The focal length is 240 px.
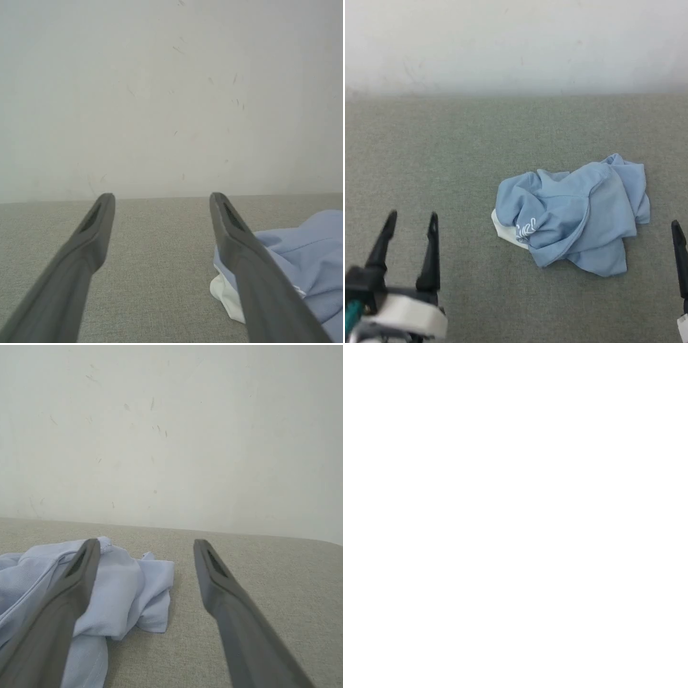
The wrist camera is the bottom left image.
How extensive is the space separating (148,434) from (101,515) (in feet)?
0.901

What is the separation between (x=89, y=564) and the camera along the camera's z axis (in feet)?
0.295

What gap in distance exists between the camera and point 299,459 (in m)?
0.588

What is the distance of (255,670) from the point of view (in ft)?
0.186

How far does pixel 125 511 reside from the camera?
68.2cm

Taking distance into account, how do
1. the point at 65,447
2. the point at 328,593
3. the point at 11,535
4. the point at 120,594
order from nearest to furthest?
the point at 120,594, the point at 328,593, the point at 11,535, the point at 65,447

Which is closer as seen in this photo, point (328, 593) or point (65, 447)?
point (328, 593)

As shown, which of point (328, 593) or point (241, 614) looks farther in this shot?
point (328, 593)

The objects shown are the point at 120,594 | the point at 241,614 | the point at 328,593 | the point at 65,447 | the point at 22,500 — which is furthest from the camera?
the point at 22,500

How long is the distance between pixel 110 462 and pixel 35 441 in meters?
0.222

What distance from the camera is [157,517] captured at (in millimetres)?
681

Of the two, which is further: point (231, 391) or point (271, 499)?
point (271, 499)

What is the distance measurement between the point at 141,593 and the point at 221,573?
0.199 m

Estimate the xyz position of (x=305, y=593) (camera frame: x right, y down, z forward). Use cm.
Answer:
(18.8, 10.9, 34.6)

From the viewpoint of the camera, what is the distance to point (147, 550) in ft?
1.357

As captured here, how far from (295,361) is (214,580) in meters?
0.600

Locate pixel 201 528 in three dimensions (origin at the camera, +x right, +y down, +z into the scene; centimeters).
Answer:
(8.5, 3.4, 68.4)

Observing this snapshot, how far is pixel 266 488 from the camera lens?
0.624 metres

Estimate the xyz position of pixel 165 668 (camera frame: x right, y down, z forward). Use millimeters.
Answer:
(-6, 148, 227)

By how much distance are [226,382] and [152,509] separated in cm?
35.7

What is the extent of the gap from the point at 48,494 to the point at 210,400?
1.703 feet

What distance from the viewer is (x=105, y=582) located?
0.788 ft

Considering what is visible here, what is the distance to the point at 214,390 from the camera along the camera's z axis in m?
0.537
